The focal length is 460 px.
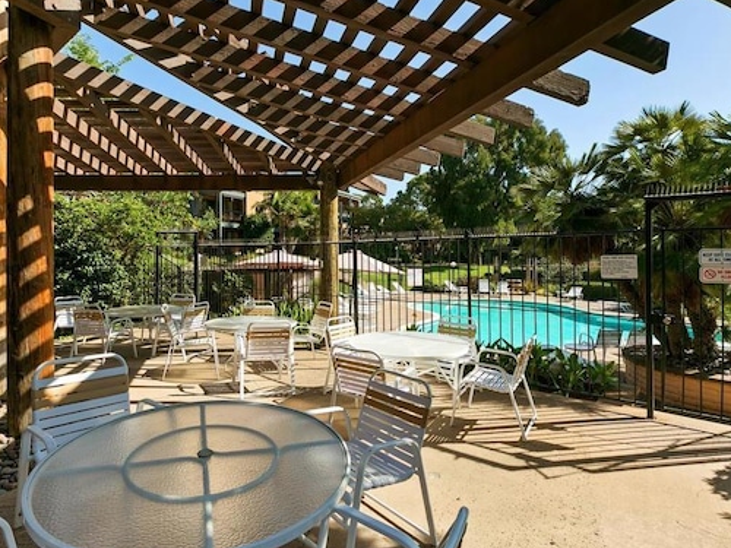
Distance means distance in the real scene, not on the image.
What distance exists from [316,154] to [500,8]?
4809 mm

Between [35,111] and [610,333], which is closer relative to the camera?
[35,111]

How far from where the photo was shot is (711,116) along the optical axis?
23.8 feet

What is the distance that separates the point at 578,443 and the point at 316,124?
429cm

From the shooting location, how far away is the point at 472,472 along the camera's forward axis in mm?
3153

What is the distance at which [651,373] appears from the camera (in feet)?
13.7

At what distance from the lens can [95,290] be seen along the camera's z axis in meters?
9.84

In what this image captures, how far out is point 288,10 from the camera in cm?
309

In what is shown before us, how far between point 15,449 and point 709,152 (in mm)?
9493

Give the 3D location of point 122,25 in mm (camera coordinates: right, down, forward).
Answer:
(-1916, -1955, 3449)

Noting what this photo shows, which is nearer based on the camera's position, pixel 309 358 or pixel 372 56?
pixel 372 56

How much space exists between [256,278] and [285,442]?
11674 mm

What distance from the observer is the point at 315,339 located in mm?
5984

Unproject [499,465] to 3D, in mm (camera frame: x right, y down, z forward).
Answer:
(930, 1335, 3268)

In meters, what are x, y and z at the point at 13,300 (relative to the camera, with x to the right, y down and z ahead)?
(-2.43, 0.18, 3.07)

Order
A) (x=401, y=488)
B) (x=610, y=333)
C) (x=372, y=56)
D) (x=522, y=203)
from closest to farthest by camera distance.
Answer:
(x=401, y=488) < (x=372, y=56) < (x=522, y=203) < (x=610, y=333)

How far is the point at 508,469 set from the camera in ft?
10.5

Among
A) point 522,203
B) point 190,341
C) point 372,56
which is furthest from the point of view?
point 522,203

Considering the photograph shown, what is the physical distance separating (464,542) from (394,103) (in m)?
3.67

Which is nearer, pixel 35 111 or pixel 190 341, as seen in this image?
pixel 35 111

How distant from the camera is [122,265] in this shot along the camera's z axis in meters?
10.3

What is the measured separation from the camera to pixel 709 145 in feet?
24.2

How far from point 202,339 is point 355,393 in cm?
504
